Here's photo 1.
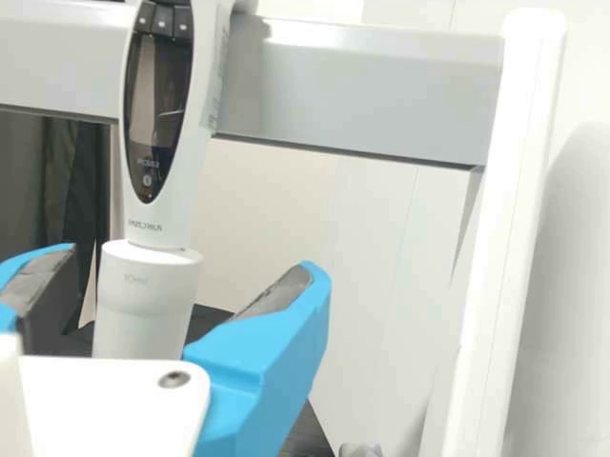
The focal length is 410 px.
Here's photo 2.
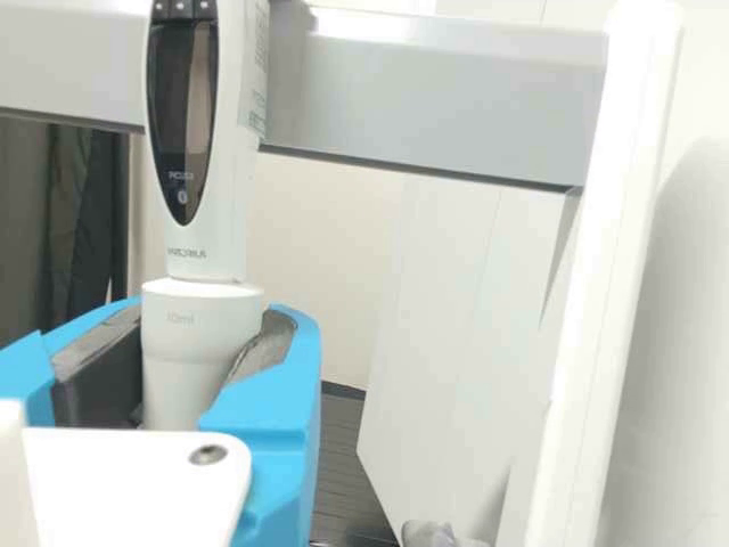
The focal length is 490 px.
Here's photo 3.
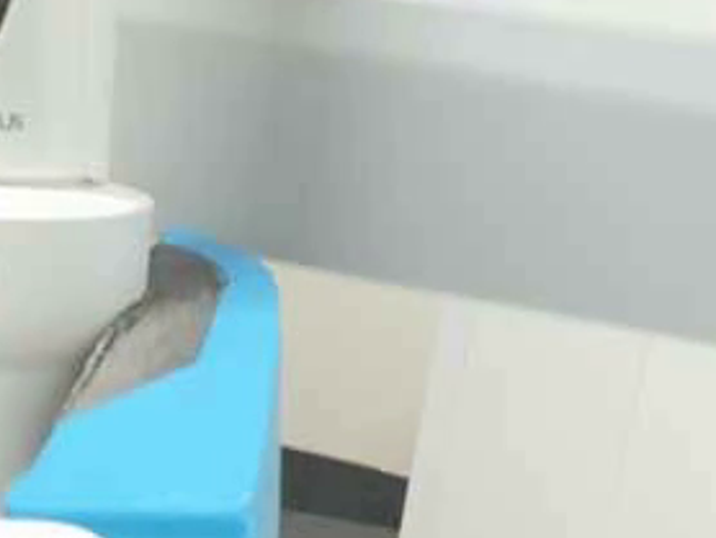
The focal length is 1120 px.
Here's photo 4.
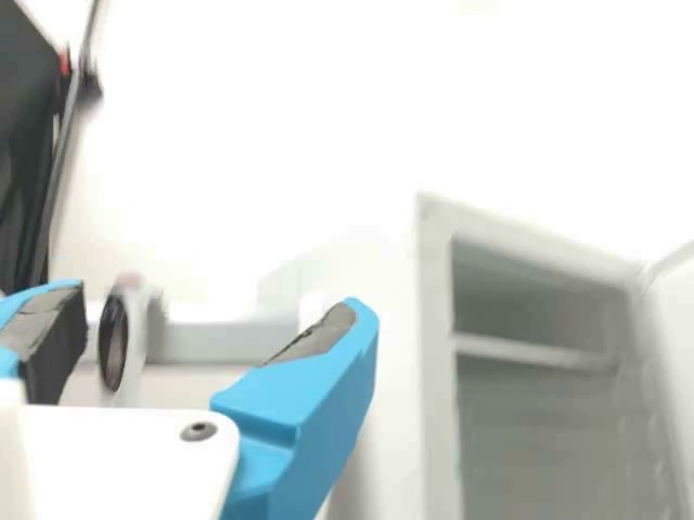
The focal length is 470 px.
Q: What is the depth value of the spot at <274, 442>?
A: 0.072m
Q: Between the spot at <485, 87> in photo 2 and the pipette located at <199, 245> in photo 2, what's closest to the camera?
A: the pipette located at <199, 245> in photo 2
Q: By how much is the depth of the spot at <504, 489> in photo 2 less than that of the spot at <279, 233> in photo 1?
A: 0.799m
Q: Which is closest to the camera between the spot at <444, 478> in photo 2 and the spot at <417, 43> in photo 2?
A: the spot at <417, 43> in photo 2
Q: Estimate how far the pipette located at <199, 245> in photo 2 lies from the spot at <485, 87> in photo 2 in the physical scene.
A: 0.108m
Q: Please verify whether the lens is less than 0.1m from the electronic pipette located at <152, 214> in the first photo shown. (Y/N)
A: N
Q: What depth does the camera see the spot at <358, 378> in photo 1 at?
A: 0.357m
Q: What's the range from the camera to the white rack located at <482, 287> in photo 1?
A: 0.155m
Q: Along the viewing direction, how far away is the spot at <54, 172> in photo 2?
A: 1.128m
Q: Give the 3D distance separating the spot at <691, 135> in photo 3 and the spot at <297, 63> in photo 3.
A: 0.067m
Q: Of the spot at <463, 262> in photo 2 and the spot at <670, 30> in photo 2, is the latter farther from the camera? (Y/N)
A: N
